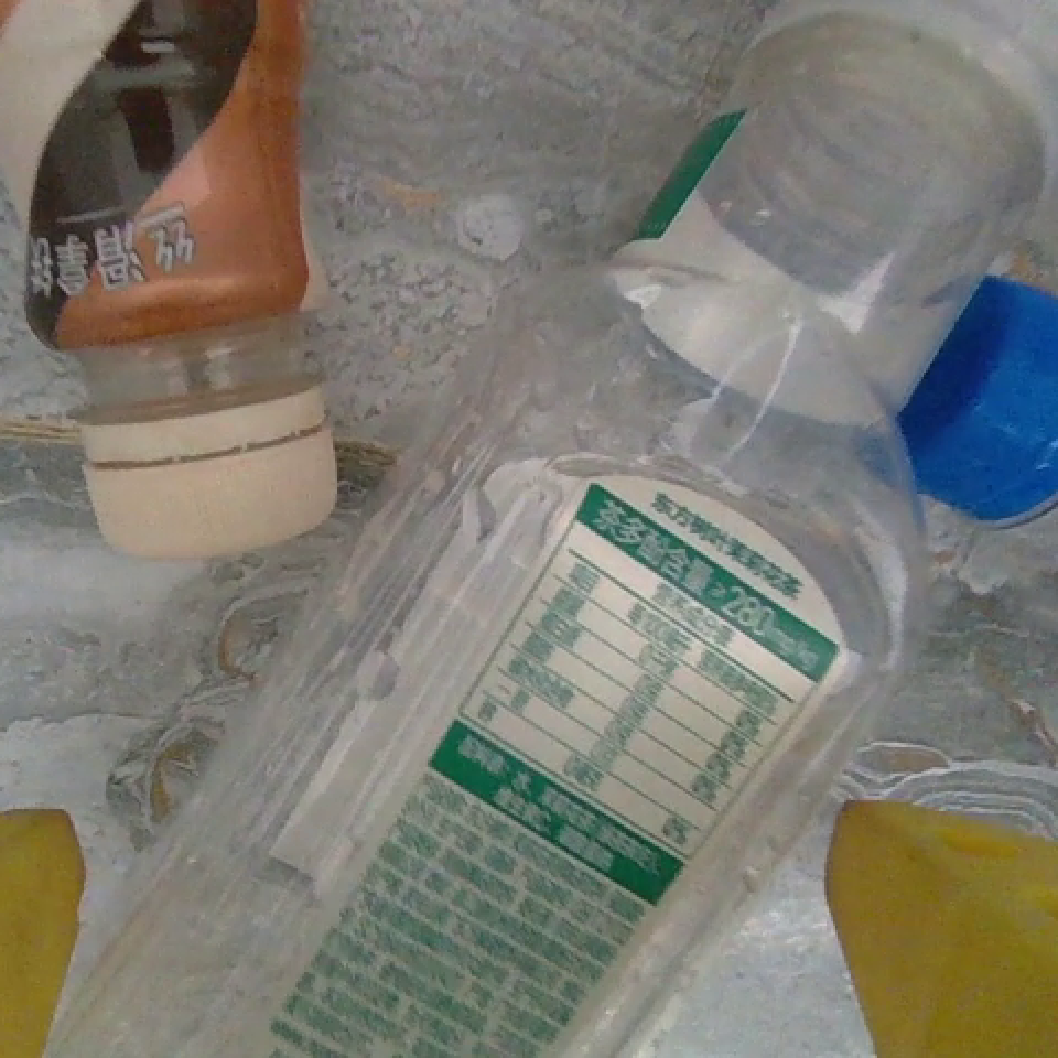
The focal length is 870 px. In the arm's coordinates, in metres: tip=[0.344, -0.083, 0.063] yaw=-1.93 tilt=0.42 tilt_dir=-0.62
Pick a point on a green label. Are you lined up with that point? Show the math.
Green label: at (704, 148)
Going straight down, the gripper lands at: (450, 855)
Gap right in the picture ≈ 0.032 m
Gap up in the picture ≈ 0.082 m
Picture right, in the arm's axes = (cos(yaw), sin(yaw)) = (cos(-1.93), sin(-1.93)) = (-0.352, -0.936)
Picture up, in the arm's axes = (-sin(yaw), cos(yaw)) = (0.936, -0.352)
Move = gap right × picture right + gap up × picture up = 0.032 × (-0.352, -0.936) + 0.082 × (0.936, -0.352) = (0.065, -0.059) m
New position = tip + move = (0.344, -0.083) + (0.065, -0.059) = (0.409, -0.142) m
Distance to move = √(0.065² + (-0.059)²) = 0.088 m
Lined up (within 0.02 m)? 0.088 ≥ 0.02, so no
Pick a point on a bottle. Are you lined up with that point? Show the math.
Bottle: at (142, 120)
Going straight down, the gripper lands at: (450, 855)
Gap right in the picture ≈ -0.032 m
Gap up in the picture ≈ 0.079 m
Picture right, in the arm's axes = (cos(yaw), sin(yaw)) = (cos(-1.93), sin(-1.93)) = (-0.352, -0.936)
Picture up, in the arm's axes = (-sin(yaw), cos(yaw)) = (0.936, -0.352)
Move = gap right × picture right + gap up × picture up = -0.032 × (-0.352, -0.936) + 0.079 × (0.936, -0.352) = (0.085, 0.002) m
New position = tip + move = (0.344, -0.083) + (0.085, 0.002) = (0.429, -0.081) m
Distance to move = √(0.085² + 0.002²) = 0.085 m
Lined up (within 0.02 m)? 0.085 ≥ 0.02, so no
